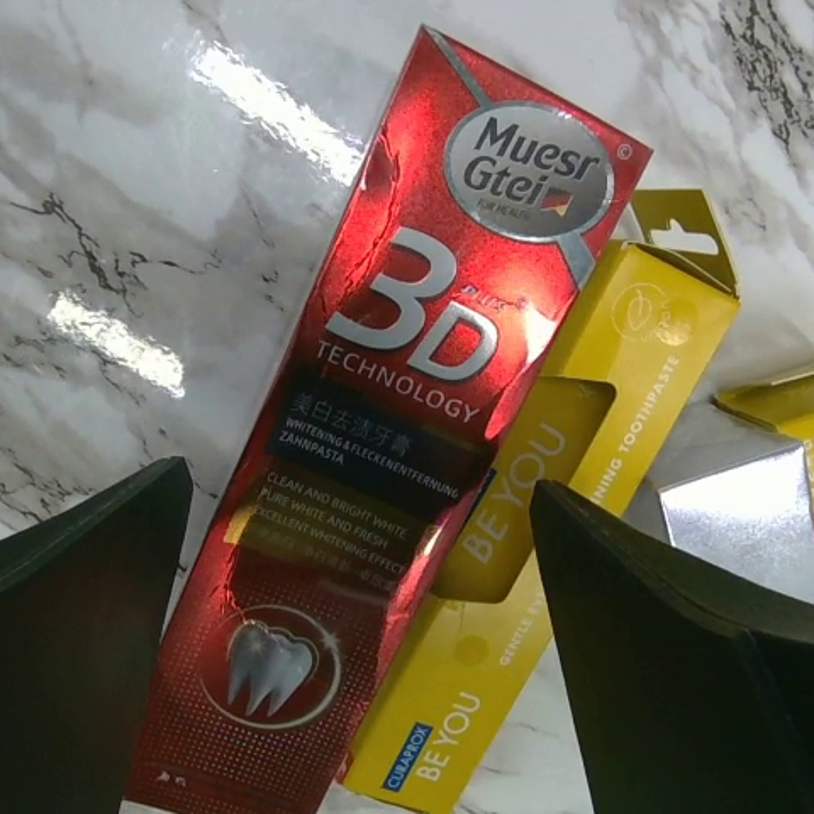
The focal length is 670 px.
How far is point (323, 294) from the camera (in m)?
0.142
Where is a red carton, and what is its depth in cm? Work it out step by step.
Location: (487, 202)
Opposite edges: (264, 405), (469, 507)
Span in the image = sqrt((469 - 264)**2 + (507 - 405)**2) = 229 px
Actual span ~ 5.2 cm
Depth = focal length * actual span / span in the image = 670 * 5.2 / 229 = 15.2 cm
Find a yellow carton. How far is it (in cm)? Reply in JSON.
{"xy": [650, 321], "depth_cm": 15.1}
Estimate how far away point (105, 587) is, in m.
0.109
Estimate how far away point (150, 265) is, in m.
0.176
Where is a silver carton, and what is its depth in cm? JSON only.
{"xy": [724, 492], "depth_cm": 15.8}
